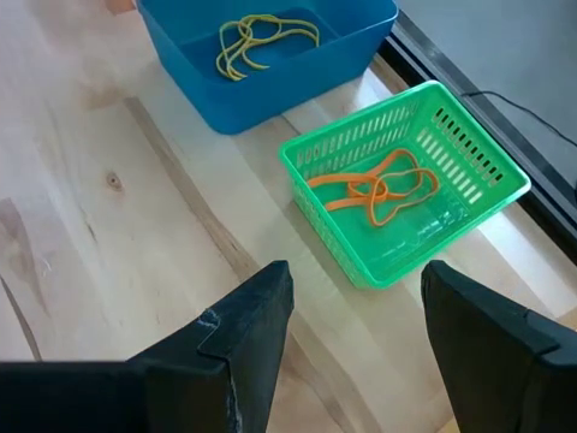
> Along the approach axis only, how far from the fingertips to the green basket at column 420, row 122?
24.0 cm
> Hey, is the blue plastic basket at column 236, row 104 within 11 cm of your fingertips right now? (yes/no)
No
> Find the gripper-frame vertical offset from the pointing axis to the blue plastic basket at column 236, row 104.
3.0 cm up
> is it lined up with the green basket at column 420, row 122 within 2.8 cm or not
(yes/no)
No
